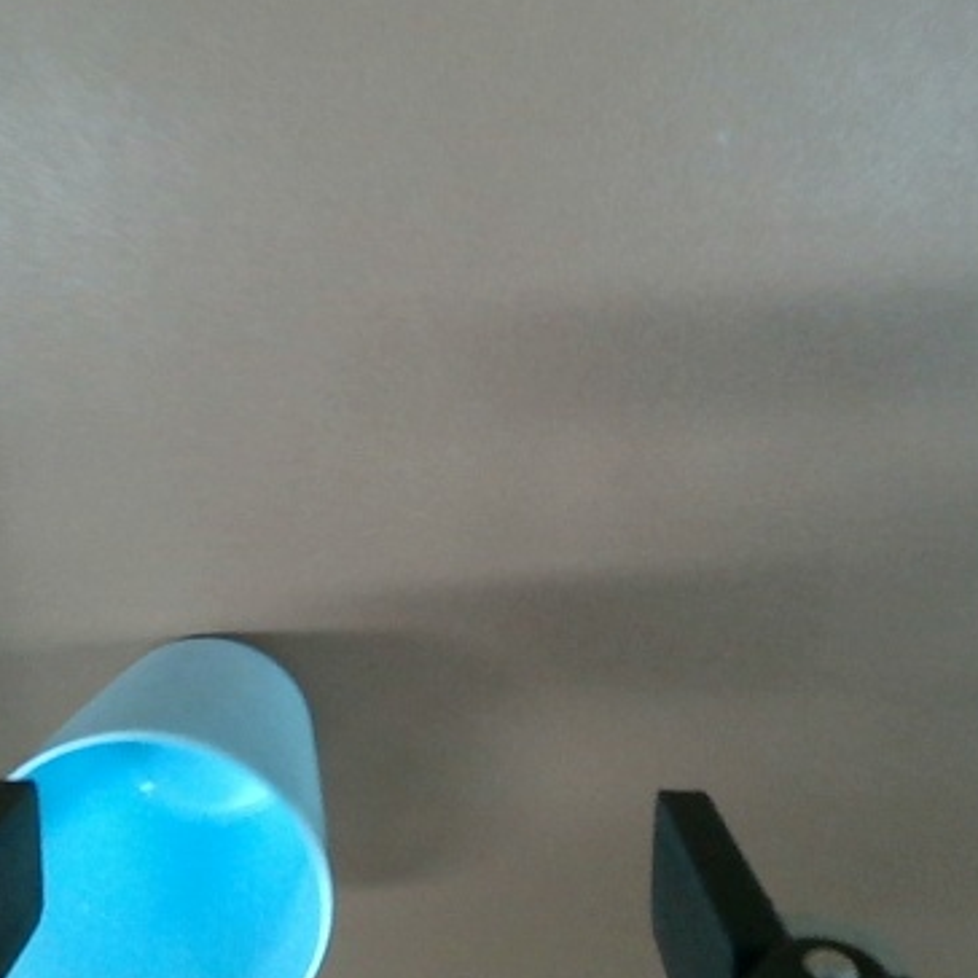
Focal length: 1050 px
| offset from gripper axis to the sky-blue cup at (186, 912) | 47 millimeters to the left, 61 millimeters down |
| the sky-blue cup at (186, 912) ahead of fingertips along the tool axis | 89 millimeters |
